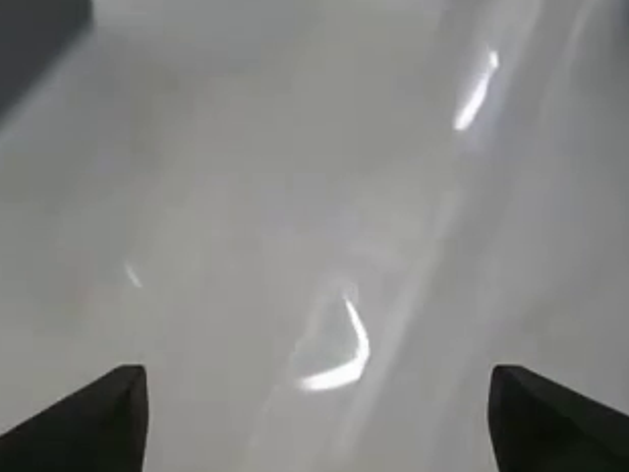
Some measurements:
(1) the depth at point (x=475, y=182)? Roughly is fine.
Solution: 458 millimeters
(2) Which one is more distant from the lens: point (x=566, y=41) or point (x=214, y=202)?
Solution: point (x=566, y=41)
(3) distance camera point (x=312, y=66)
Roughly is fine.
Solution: 482 millimeters
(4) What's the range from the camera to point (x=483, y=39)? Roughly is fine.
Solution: 521 millimeters
